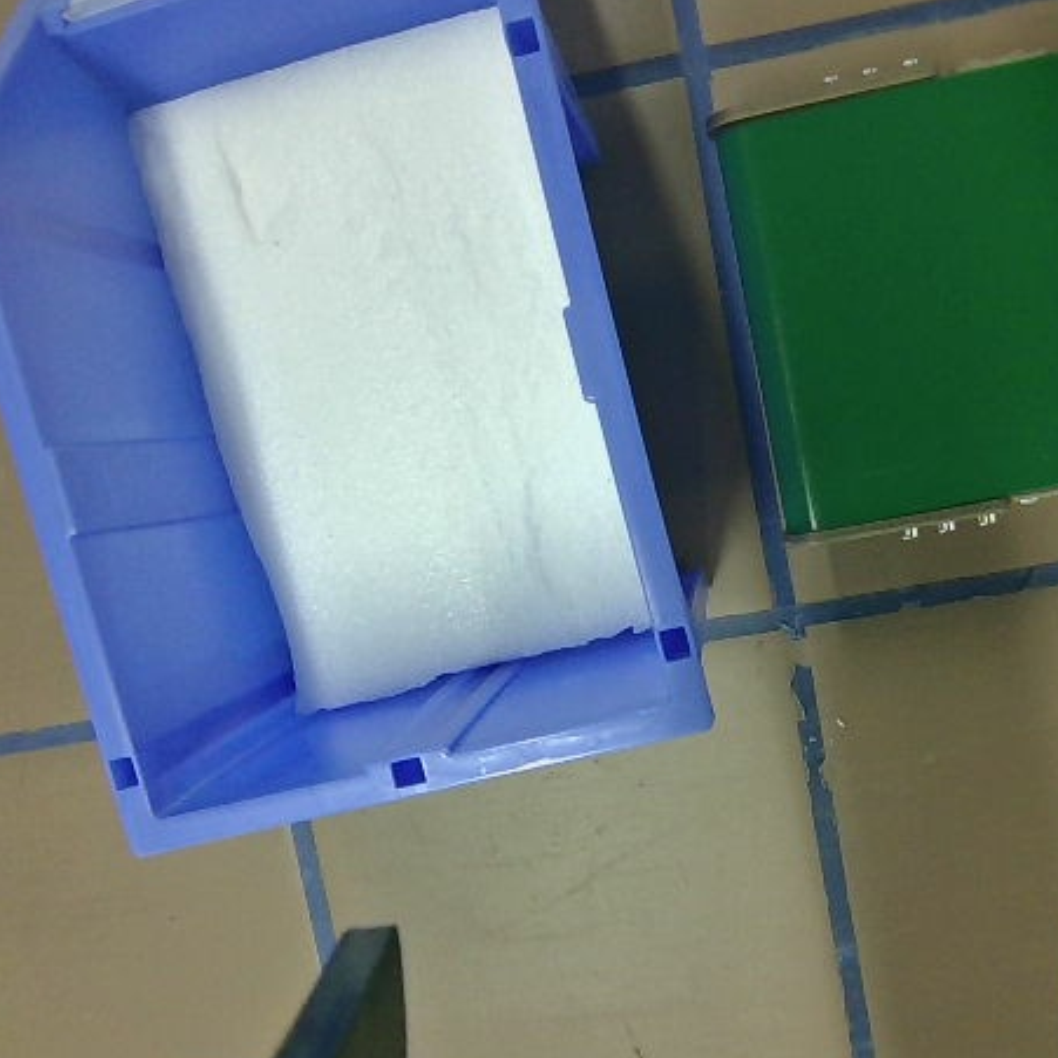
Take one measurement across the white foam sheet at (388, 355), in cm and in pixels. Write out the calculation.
Physical size ≈ 25.2 cm
Endpoints: (311, 60), (469, 666)
Size in pixels = √((469 − 311)² + (666 − 60)²) = 626 px
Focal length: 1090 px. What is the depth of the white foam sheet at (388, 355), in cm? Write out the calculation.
Distance from the camera = focal length × physical size ÷ size in pixels = 1090 × 25.2 ÷ 626 = 43.9 cm
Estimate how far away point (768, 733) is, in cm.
48.4
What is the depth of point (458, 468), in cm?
44.4
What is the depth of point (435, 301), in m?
0.44
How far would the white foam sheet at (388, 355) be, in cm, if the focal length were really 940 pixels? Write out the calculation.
Distance from the camera = focal length × physical size ÷ size in pixels = 940 × 25.2 ÷ 626 = 37.8 cm
